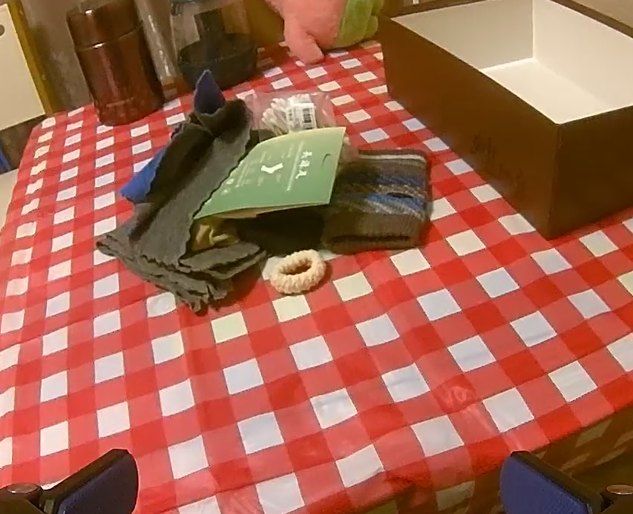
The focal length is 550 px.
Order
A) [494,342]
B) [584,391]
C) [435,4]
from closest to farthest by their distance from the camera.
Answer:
[584,391], [494,342], [435,4]

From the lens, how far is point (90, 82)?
759 millimetres

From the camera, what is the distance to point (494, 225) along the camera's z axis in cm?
49.0

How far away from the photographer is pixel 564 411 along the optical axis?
33.8 centimetres

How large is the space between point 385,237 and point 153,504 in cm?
29.0

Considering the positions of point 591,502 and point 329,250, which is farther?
point 329,250

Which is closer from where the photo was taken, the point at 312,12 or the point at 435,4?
the point at 435,4

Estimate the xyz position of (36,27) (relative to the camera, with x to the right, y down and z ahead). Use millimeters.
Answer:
(-832, -717, 1424)

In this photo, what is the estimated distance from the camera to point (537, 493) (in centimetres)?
10.5

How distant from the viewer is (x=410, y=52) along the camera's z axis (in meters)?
0.589

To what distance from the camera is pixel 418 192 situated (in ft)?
1.695

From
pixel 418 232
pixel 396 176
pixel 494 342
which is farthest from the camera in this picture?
pixel 396 176

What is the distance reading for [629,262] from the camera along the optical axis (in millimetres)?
426

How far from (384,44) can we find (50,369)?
1.721ft

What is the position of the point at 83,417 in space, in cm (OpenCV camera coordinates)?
(-18.6, 12.4, 40.2)

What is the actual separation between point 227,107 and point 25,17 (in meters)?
1.189

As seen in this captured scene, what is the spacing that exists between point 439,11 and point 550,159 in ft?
1.114

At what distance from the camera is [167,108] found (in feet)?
2.656

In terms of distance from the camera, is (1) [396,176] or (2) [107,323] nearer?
(2) [107,323]

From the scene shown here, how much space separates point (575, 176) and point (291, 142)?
254mm

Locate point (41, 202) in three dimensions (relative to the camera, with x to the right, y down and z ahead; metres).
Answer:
(-0.361, -0.080, 0.670)

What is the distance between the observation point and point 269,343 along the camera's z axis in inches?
17.01

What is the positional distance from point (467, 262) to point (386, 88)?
1.161ft
